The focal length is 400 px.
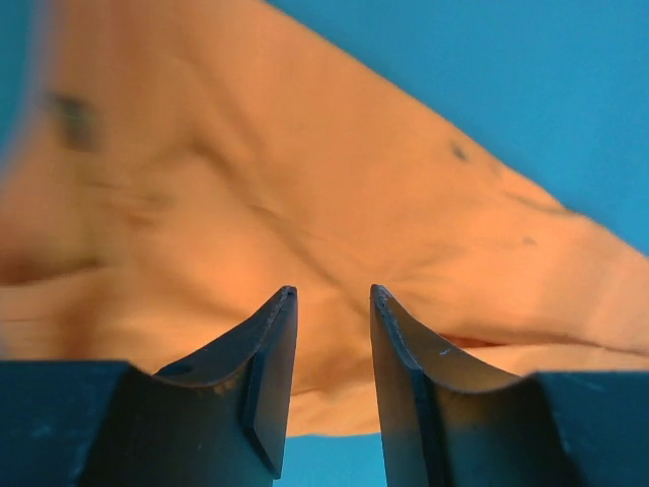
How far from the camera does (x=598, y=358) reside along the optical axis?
0.390 metres

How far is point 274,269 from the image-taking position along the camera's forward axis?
21.1 centimetres

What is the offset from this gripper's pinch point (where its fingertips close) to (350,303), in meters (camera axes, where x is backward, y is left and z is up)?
(-0.091, -0.012, -0.017)

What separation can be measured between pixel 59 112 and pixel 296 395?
0.189 m

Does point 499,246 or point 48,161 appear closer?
point 48,161

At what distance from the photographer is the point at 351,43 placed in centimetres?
20.2

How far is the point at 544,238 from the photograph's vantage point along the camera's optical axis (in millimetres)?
306

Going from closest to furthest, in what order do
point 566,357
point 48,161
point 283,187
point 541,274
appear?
1. point 48,161
2. point 283,187
3. point 541,274
4. point 566,357

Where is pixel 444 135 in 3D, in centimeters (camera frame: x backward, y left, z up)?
(-23.7, -6.9, 6.5)

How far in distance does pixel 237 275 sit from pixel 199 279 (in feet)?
0.062

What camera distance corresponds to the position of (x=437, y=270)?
0.865 feet

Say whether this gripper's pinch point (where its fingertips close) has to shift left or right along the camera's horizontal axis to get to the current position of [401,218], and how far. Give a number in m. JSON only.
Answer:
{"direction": "right", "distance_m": 0.042}

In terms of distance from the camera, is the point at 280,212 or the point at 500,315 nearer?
the point at 280,212

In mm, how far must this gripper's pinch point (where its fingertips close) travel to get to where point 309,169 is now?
81

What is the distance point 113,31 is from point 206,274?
110mm

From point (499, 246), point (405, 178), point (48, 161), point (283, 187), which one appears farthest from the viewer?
point (499, 246)

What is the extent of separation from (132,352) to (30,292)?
5.0 cm

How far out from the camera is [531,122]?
0.273 m

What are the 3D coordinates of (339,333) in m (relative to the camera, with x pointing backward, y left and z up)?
(-0.243, -0.006, -0.055)

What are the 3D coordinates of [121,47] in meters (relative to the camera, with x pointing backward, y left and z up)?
(-0.160, 0.085, 0.080)

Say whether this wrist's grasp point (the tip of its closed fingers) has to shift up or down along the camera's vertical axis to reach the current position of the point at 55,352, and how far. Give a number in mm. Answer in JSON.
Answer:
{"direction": "down", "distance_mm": 29}

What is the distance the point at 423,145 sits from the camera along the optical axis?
0.760 feet

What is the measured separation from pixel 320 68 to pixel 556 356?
0.321 m

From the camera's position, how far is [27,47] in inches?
5.74

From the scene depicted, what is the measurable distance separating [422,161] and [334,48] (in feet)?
0.268

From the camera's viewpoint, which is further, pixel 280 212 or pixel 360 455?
pixel 360 455

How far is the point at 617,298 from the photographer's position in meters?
0.385
